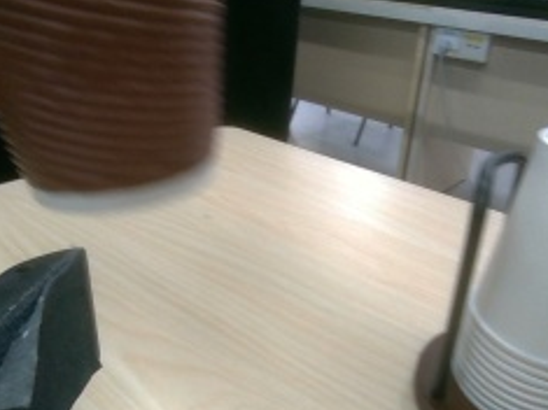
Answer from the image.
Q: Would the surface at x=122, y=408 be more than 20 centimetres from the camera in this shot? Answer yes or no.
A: Yes
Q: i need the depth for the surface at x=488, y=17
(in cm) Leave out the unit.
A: 143
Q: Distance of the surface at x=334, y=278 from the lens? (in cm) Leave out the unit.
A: 37
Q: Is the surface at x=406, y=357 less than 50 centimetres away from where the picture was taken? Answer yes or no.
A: Yes
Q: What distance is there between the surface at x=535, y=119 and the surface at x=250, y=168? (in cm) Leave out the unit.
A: 125
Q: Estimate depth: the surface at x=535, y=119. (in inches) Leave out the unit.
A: 59
